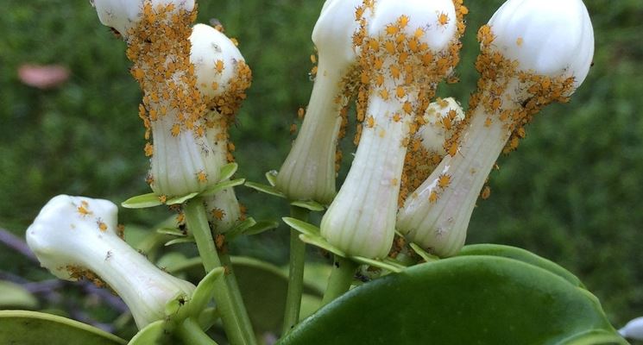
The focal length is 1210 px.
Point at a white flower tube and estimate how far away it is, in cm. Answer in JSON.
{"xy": [223, 107], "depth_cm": 22.0}
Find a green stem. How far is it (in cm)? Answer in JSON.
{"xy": [295, 272], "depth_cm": 21.9}
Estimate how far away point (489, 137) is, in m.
0.20
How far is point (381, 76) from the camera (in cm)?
19.5
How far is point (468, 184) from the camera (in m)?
0.20
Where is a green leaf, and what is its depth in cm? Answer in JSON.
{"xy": [520, 258], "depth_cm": 22.6}
